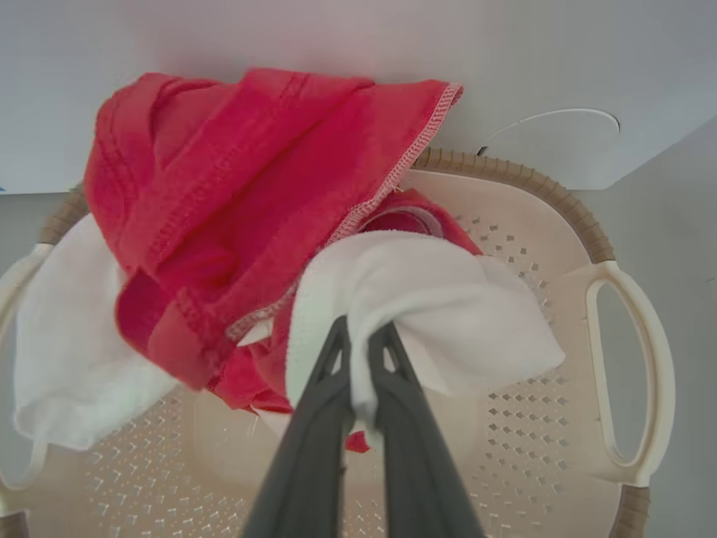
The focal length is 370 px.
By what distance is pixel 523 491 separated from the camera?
0.662 feet

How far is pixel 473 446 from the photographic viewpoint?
0.245 metres

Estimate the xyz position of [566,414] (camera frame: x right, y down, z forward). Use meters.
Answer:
(0.125, 0.087, 0.205)

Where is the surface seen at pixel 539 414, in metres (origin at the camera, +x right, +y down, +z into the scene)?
(0.115, 0.092, 0.219)

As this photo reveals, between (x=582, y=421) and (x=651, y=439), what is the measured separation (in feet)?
0.141

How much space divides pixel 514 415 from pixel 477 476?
0.047 m

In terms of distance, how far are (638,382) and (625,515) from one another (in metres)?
0.247

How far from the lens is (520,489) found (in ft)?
0.666

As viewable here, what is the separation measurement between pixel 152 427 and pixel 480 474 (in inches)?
8.46

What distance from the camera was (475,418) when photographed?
0.255 m

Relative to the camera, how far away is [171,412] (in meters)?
0.245

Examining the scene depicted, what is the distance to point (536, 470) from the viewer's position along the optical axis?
203 millimetres

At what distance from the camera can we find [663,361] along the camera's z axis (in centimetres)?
16.0

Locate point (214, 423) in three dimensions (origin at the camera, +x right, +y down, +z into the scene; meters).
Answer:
(-0.104, 0.112, 0.260)

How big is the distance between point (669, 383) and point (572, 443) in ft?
0.212

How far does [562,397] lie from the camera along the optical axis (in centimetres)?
21.2

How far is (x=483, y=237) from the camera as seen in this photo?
272 mm
